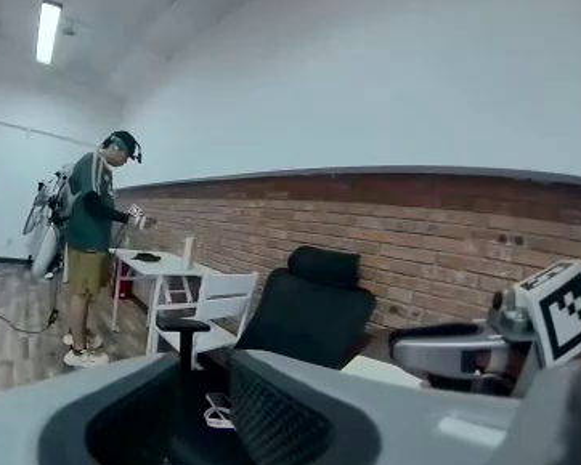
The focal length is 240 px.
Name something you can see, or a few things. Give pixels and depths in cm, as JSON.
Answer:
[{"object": "black office chair", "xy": [315, 315], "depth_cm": 102.7}]

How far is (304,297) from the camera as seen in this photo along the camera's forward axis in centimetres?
110.1

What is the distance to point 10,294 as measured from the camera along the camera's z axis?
4.431 ft

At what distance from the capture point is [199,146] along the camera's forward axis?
177.8cm

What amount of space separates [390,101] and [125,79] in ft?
12.146

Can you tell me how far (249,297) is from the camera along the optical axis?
4.220ft

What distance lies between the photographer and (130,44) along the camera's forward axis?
6.725 feet

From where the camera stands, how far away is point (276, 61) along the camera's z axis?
141.3 cm

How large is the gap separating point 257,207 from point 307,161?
48.2 cm

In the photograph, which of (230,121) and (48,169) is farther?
(48,169)

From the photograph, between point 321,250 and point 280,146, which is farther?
point 280,146

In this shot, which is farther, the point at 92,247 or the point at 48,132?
the point at 48,132

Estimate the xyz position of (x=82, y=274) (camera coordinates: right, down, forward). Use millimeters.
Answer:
(-1227, 263, 1087)

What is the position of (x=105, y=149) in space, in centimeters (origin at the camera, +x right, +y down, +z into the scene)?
(-117.9, -57.8, 123.8)

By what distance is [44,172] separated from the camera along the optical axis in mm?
2284

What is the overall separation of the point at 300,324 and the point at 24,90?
14.851 feet

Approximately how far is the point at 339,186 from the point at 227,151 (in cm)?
80.5

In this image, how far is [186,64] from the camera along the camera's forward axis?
2089mm
